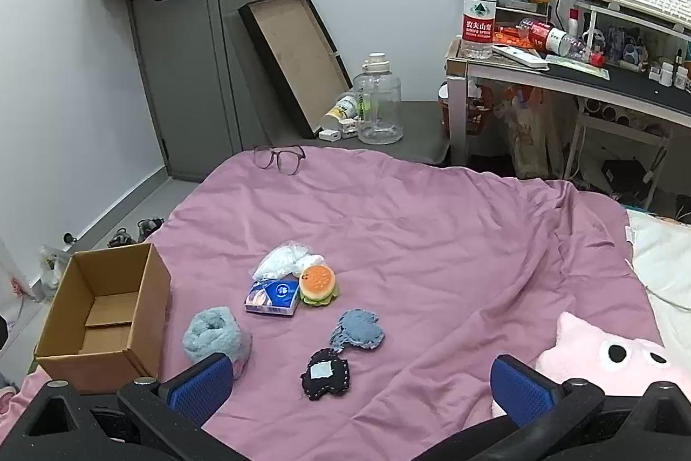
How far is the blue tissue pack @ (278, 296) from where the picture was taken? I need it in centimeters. 55cm or so.
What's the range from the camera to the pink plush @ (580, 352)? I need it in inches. The pink plush @ (580, 352) sits about 16in away.
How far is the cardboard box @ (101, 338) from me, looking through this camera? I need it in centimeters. 52cm or so.
